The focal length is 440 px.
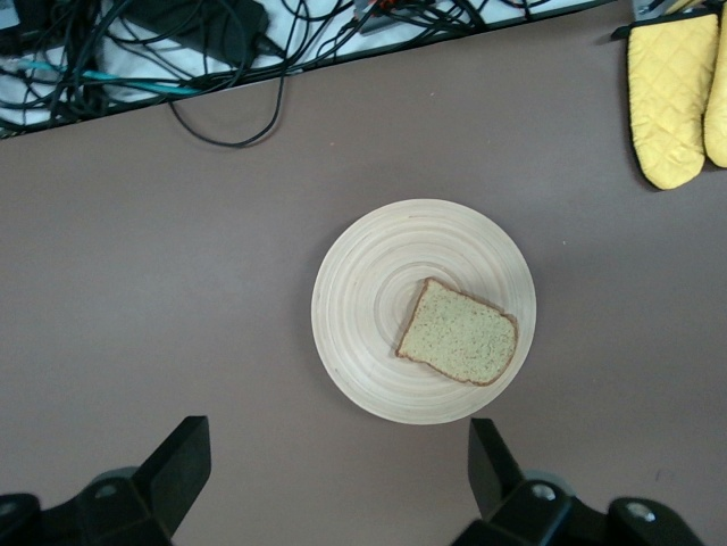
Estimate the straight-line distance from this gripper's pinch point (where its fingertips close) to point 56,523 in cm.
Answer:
8.9

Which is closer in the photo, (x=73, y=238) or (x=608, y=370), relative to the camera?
(x=73, y=238)

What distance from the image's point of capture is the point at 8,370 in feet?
1.997

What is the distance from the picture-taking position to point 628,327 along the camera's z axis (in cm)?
64.1

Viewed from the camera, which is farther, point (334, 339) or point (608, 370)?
point (608, 370)

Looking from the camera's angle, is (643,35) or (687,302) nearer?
(643,35)

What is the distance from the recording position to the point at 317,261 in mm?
622

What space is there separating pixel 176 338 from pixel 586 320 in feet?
1.931

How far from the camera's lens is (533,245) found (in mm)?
632

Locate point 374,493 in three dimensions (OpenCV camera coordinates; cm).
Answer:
(1.0, 31.3, 63.9)

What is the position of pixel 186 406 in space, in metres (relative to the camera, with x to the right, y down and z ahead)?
(-0.256, 0.182, 0.621)

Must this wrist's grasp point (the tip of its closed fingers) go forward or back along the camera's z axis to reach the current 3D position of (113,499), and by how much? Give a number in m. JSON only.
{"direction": "back", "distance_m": 0.063}

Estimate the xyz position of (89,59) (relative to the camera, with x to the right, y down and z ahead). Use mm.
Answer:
(-378, -296, 593)

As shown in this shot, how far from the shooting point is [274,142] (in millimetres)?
610

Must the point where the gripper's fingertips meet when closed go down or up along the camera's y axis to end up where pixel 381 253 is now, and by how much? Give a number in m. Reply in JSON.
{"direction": "up", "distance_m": 0.096}

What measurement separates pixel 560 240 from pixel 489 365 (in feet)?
0.694

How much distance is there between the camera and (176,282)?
0.613 metres

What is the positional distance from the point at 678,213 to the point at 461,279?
13.34 inches

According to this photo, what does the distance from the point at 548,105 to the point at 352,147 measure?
284 mm

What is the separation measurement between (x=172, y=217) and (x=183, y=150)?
0.308 ft

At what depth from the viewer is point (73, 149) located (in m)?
0.599

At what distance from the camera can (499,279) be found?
60.1 cm

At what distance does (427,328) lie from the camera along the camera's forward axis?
58.3 centimetres

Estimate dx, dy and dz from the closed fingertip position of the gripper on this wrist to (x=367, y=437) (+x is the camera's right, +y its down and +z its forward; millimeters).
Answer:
(11, 168, 472)

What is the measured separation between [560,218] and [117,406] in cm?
68.5
